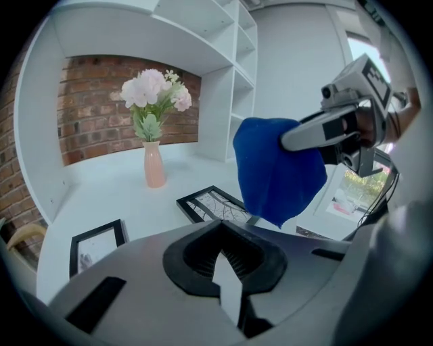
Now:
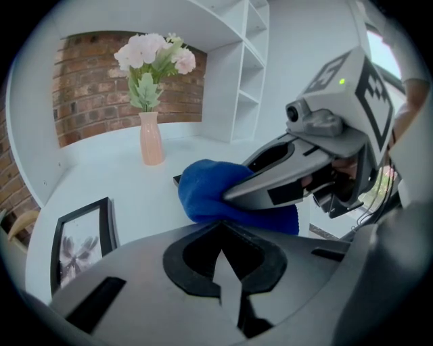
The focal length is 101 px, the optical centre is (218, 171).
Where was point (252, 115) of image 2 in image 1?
hidden
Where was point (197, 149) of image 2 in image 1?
[195, 169]
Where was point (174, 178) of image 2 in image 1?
[177, 201]
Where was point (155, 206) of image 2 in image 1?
[163, 226]
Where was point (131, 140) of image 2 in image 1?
[134, 163]
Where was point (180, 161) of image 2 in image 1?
[180, 183]
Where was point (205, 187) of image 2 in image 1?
moved
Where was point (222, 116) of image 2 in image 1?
[217, 137]
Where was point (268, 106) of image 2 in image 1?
hidden
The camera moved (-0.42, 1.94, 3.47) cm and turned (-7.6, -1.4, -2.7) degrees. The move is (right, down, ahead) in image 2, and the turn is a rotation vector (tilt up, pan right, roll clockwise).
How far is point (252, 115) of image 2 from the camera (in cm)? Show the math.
In image 1: hidden, so can't triangulate
Depth ≈ 61.1 cm
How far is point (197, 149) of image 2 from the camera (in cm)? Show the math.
In image 1: (195, 169)
Lens distortion: small
Without the rotation = (195, 169) rotated by (7.6, 1.4, 2.7) degrees = (198, 154)
Parallax in y = 154 - 149 = 5 px, too small to triangulate
Depth ≈ 37.6 cm
